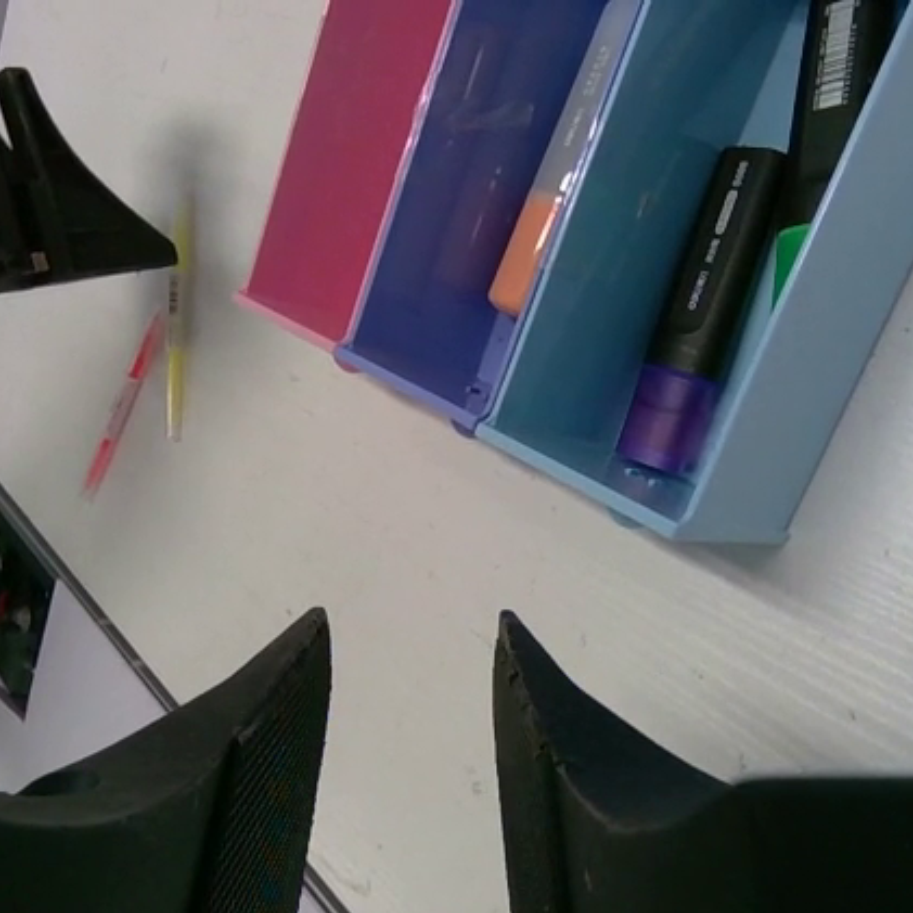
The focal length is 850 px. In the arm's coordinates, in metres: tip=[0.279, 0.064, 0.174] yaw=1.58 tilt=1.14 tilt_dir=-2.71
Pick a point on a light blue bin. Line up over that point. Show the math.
Light blue bin: pixel (710, 74)
Where the gripper would land: (766, 619)
Gap right in the picture ≈ 0.002 m
Gap up in the picture ≈ 0.165 m
Picture right, in the arm's axes = (cos(yaw), sin(yaw)) = (cos(1.58), sin(1.58)) = (-0.009, 1.000)
Picture up, in the arm's axes = (-sin(yaw), cos(yaw)) = (-1.000, -0.009)
Move = gap right × picture right + gap up × picture up = 0.002 × (-0.009, 1.000) + 0.165 × (-1.000, -0.009) = (-0.165, 0.001) m
New position = tip + move = (0.279, 0.064) + (-0.165, 0.001) = (0.114, 0.065) m
Distance to move = √((-0.165)² + 0.001²) = 0.165 m
Lined up already (within 0.02 m)? 0.165 ≥ 0.02, so no
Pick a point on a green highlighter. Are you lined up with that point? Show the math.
Green highlighter: pixel (849, 37)
Where the gripper would land: (766, 619)
Gap right in the picture ≈ 0.038 m
Gap up in the picture ≈ 0.169 m
Picture right, in the arm's axes = (cos(yaw), sin(yaw)) = (cos(1.58), sin(1.58)) = (-0.009, 1.000)
Picture up, in the arm's axes = (-sin(yaw), cos(yaw)) = (-1.000, -0.009)
Move = gap right × picture right + gap up × picture up = 0.038 × (-0.009, 1.000) + 0.169 × (-1.000, -0.009) = (-0.169, 0.036) m
New position = tip + move = (0.279, 0.064) + (-0.169, 0.036) = (0.110, 0.100) m
Distance to move = √((-0.169)² + 0.036²) = 0.173 m
Lined up (within 0.02 m)? 0.173 ≥ 0.02, so no
